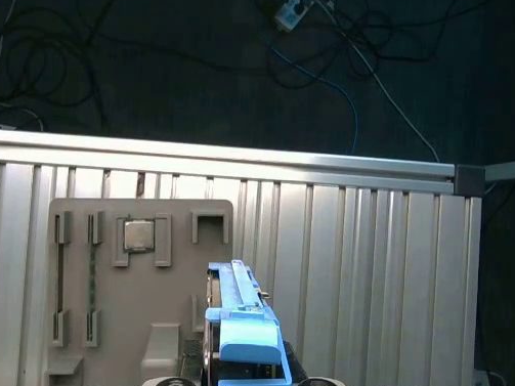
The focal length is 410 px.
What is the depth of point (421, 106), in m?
1.364
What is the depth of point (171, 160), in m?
0.475
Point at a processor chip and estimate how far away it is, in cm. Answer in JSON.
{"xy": [141, 234], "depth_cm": 45.3}
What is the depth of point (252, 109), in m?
1.332
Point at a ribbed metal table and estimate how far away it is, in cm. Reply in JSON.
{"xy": [370, 279], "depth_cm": 48.5}
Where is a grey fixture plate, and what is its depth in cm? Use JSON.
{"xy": [145, 290], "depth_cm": 45.9}
